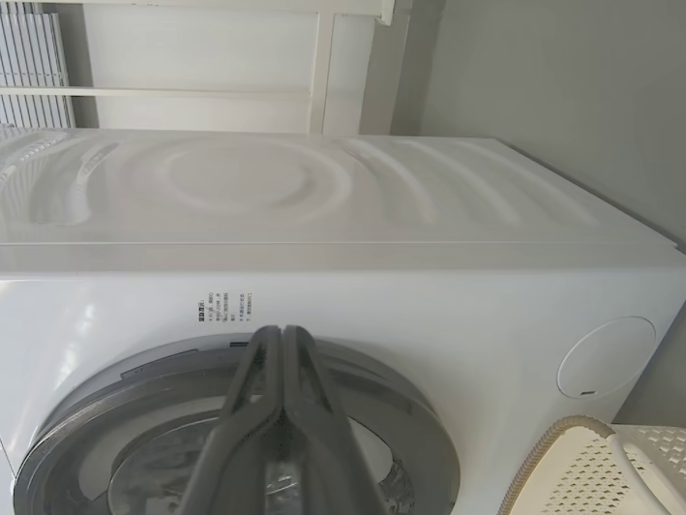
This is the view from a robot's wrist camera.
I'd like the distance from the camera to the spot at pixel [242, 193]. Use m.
0.542 m.
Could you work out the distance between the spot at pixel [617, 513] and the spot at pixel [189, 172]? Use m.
0.676 m.
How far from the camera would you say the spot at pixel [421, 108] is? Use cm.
119.6 cm.
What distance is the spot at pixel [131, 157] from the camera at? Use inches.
23.8 in.
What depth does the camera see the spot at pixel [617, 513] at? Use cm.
60.4 cm.
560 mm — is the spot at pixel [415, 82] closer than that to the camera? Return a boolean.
False
